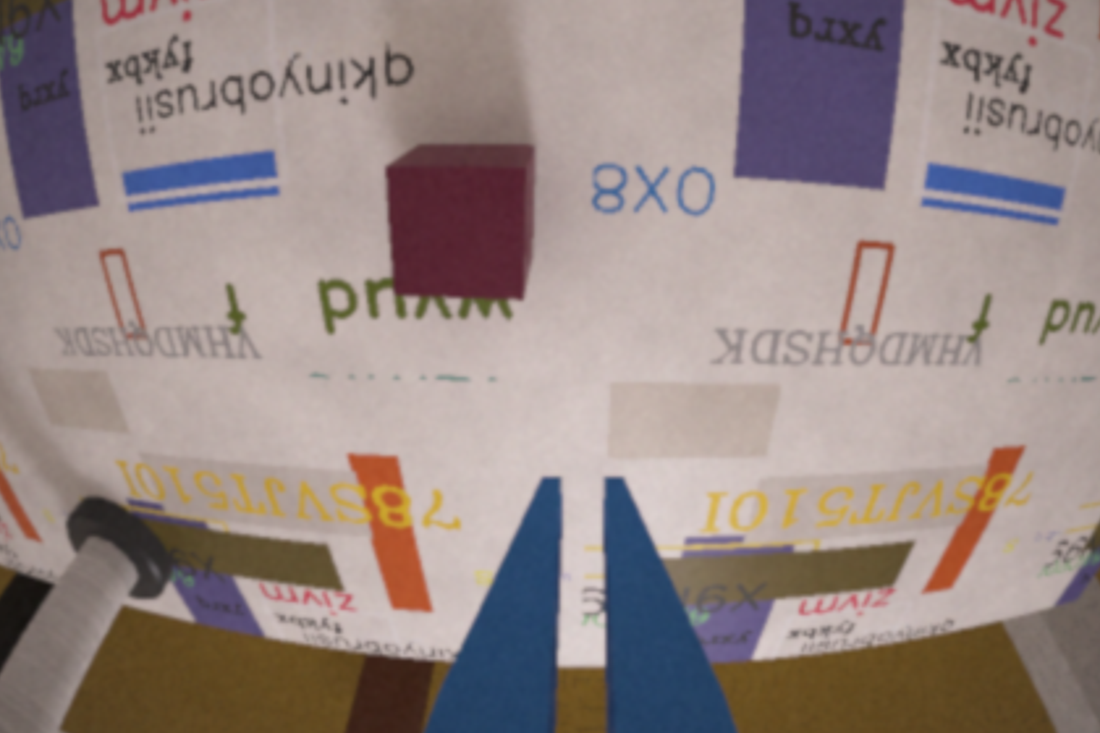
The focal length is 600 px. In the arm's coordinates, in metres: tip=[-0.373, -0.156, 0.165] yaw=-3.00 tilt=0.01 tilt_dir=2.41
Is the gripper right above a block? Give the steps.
Block: pixel (462, 221)
Spot straight below the gripper: (581, 259)
Offset right in the picture ≈ -0.038 m
Offset up in the picture ≈ 0.030 m
Picture right, in the arm's axes = (cos(yaw), sin(yaw)) = (cos(-3.00), sin(-3.00)) = (-0.990, -0.141)
Picture up, in the arm's axes = (-sin(yaw), cos(yaw)) = (0.141, -0.990)
Move = offset right × picture right + offset up × picture up = -0.038 × (-0.990, -0.141) + 0.030 × (0.141, -0.990) = (0.042, -0.024) m
Target = tip + move = (-0.373, -0.156) + (0.042, -0.024) = (-0.331, -0.180) m
Length of the move = √(0.042² + (-0.024)²) = 0.048 m
Lined up (within 0.02 m)? 0.048 ≥ 0.02, so no
